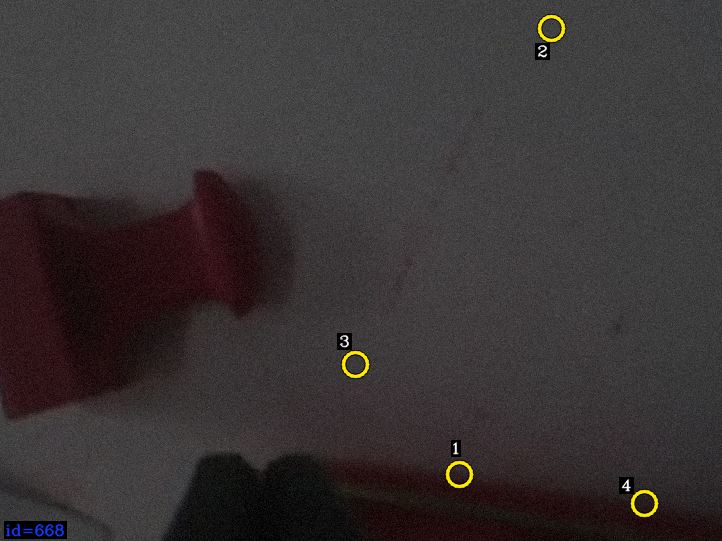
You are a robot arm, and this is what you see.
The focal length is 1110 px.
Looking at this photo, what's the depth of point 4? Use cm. Around 18.6 cm.
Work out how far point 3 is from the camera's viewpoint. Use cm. Around 20.1 cm.
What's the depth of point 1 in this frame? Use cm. Around 19.3 cm.
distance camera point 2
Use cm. Around 19.2 cm.
